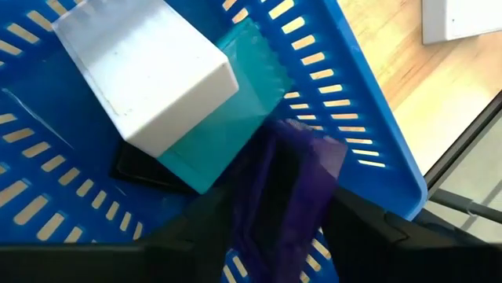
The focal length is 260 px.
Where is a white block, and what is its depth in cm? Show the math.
Position in the image: (158, 73)
Edge pixels: (97, 96), (187, 22)
Span in pixels = √((187 - 97)² + (96 - 22)²) = 117 px
Actual span ≈ 3.4 cm
Depth = focal length × actual span / span in pixels = 260 × 3.4 / 117 = 7.6 cm
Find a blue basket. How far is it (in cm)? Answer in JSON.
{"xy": [67, 204], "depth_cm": 8.9}
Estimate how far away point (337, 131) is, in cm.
12.0
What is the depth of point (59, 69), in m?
0.10
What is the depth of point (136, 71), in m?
0.07
